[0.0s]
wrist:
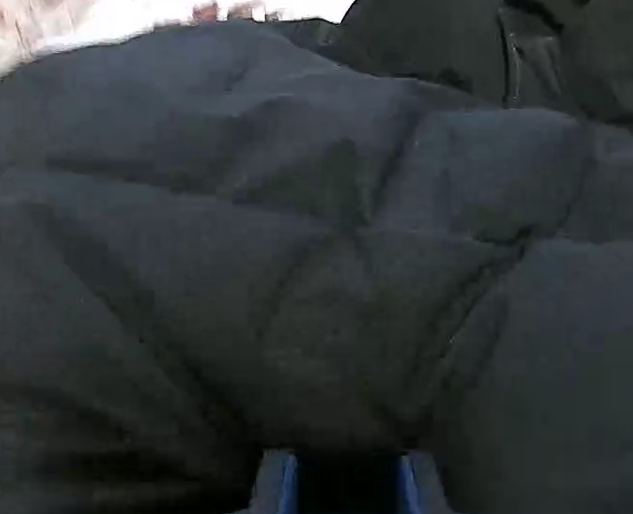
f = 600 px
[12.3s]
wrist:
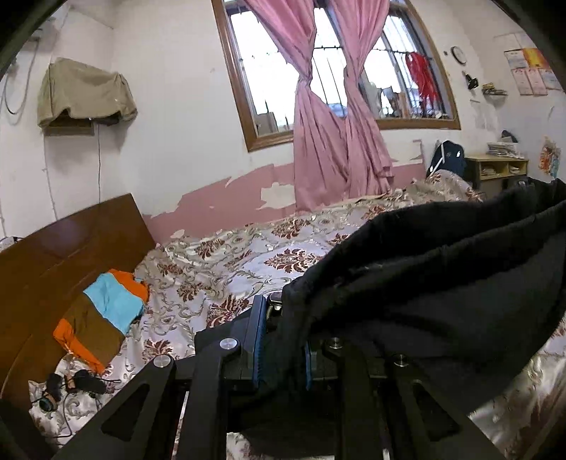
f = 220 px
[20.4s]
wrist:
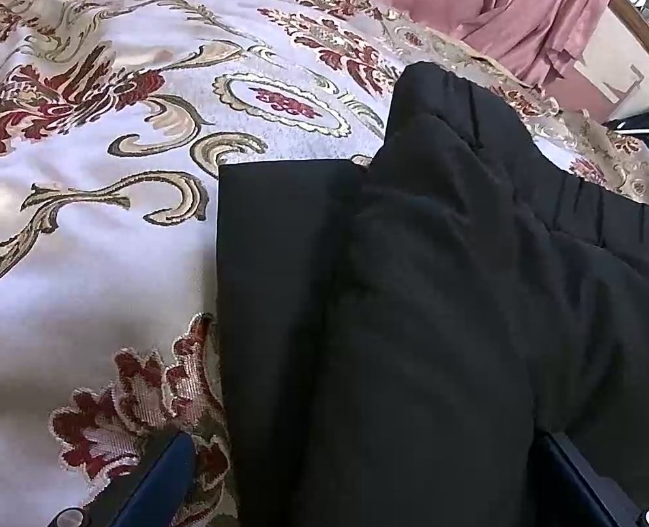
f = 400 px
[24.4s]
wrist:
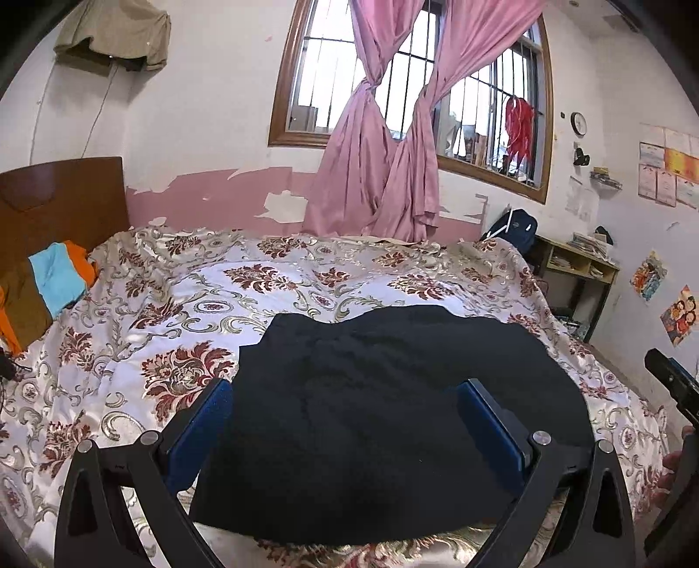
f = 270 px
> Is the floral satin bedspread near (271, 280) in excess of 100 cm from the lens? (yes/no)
no
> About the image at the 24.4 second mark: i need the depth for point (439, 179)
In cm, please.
around 130.3 cm
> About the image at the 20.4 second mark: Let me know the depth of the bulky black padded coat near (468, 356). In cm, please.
around 9.3 cm
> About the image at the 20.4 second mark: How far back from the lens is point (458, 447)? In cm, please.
around 8.1 cm
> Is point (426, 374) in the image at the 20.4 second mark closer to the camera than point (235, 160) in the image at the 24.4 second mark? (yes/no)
yes
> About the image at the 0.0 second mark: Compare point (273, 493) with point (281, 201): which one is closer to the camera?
point (273, 493)
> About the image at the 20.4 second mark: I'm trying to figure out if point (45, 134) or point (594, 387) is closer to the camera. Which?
point (594, 387)
